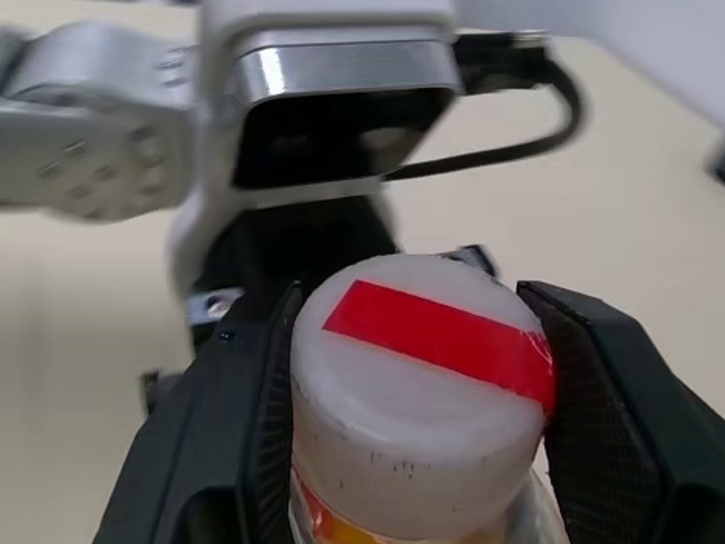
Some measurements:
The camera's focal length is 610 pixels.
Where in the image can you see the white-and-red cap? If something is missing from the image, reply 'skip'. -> (414, 372)
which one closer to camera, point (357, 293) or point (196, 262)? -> point (357, 293)
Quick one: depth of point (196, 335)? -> 0.145 m
